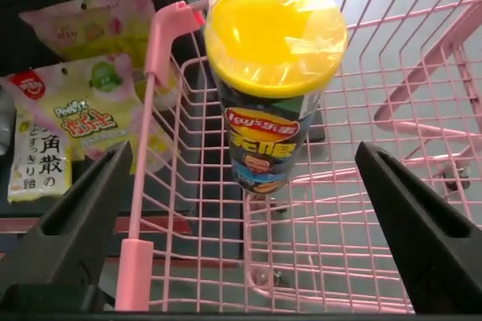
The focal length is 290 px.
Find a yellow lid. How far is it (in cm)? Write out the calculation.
Position in the image: (278, 39)
Endpoints: (206, 49), (344, 49)
Size in pixels = 344 - 206 = 138 px
True size ≈ 6.5 cm
Depth = focal length * true size / size in pixels = 290 * 6.5 / 138 = 13.7 cm
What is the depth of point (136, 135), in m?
0.387
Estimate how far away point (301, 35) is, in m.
0.138
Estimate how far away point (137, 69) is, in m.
0.399
